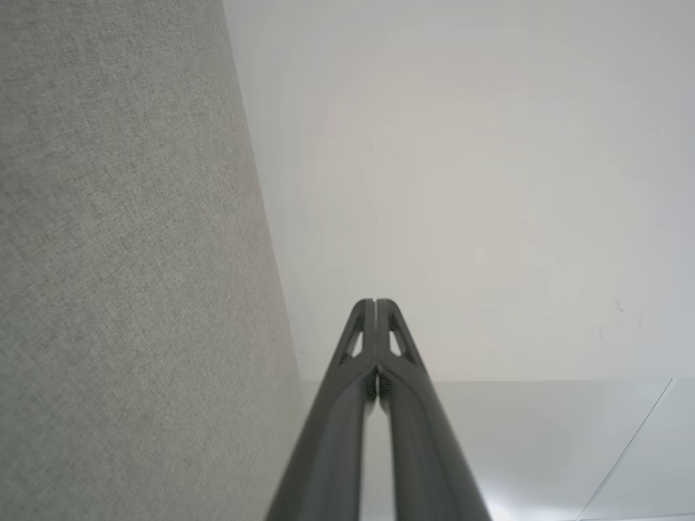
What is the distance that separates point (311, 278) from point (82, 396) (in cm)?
52.7

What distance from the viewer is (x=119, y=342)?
19.6 cm

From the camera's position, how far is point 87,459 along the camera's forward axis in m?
0.178

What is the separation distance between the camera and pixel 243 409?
34.3cm

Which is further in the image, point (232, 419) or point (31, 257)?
point (232, 419)

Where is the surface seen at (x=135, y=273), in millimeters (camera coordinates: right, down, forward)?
(-117, 7, 206)

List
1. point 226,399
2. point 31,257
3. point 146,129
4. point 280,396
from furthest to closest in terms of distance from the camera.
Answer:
point 280,396
point 226,399
point 146,129
point 31,257

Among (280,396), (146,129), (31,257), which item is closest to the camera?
(31,257)

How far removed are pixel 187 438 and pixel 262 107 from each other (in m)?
0.455

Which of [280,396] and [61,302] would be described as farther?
[280,396]

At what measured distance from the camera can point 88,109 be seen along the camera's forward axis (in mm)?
175

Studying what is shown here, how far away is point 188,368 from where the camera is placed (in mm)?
255

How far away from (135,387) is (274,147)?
44.3 centimetres

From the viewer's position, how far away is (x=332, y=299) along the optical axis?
0.713m

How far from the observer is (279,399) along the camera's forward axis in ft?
1.479

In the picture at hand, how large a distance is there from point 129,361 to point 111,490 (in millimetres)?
66

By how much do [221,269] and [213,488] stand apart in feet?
0.568

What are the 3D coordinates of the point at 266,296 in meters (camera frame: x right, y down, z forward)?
(-0.091, 0.040, 0.417)

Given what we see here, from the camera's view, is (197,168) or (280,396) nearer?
(197,168)

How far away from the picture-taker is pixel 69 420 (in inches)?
6.58

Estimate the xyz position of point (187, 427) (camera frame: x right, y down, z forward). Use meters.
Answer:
(-0.109, 0.114, 0.254)

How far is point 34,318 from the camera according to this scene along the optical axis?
15.2 cm

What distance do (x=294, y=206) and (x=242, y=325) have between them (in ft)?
1.043
